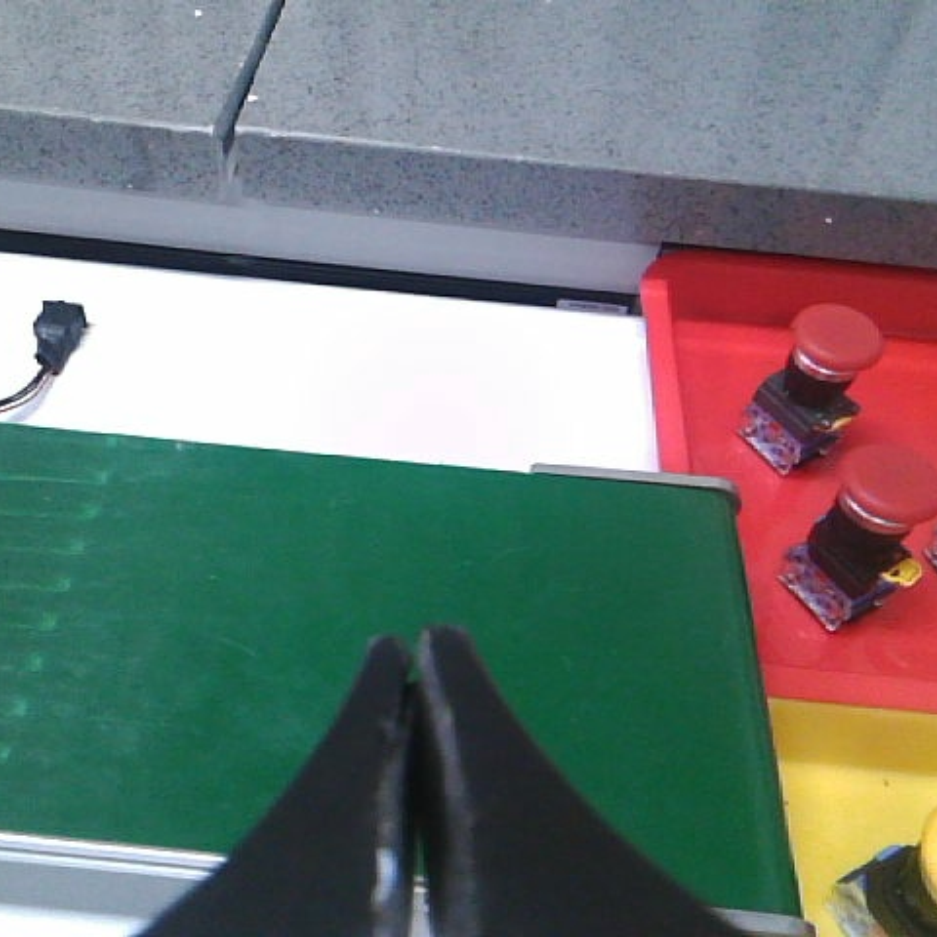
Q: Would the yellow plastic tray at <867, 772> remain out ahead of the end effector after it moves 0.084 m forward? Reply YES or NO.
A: YES
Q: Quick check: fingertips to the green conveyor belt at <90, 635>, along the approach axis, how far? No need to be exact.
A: 17 cm
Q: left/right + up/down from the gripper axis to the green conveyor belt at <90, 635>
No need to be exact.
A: left by 11 cm and down by 9 cm
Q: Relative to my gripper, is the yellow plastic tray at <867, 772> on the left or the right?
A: right
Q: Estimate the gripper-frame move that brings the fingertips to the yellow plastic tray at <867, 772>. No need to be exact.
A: right by 17 cm, down by 17 cm and forward by 20 cm
